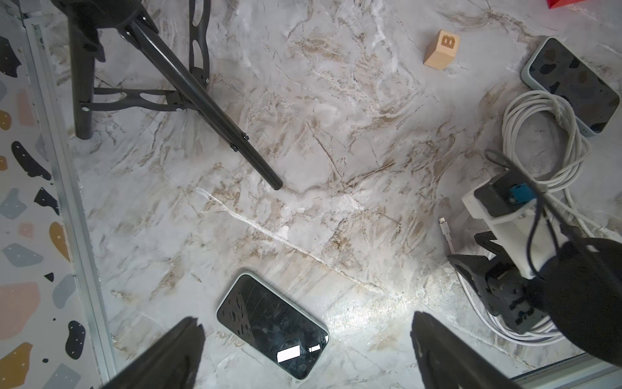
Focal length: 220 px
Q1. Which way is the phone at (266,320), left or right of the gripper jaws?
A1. left

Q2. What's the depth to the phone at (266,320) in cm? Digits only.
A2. 29.2

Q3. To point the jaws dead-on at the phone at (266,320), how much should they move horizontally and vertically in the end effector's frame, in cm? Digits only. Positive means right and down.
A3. (-5.4, 17.6)

